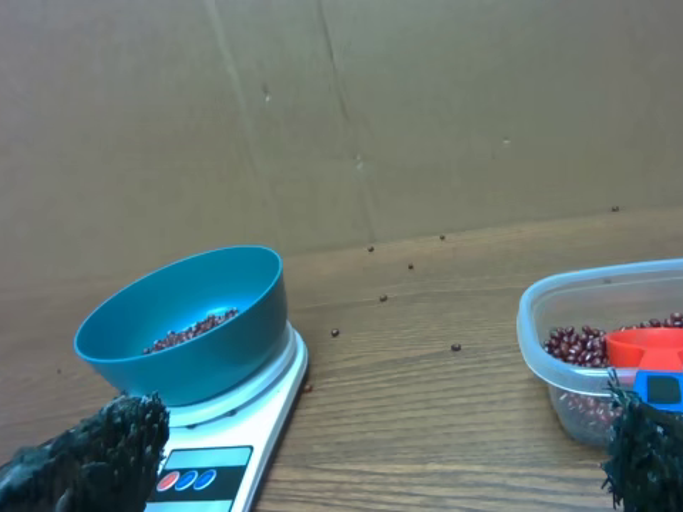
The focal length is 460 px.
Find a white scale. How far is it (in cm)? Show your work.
Position in the image: (224, 428)
Endpoints: (186, 405), (276, 441)
Span in pixels = √((276 - 186)² + (441 - 405)²) = 97 px
True span ≈ 7.4 cm
Depth = focal length · true span / span in pixels = 460 · 7.4 / 97 = 35.1 cm
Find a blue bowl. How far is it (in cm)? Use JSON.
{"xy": [228, 278], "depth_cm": 45.4}
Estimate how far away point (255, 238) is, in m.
0.689
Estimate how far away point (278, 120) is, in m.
0.603
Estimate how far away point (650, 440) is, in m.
0.083
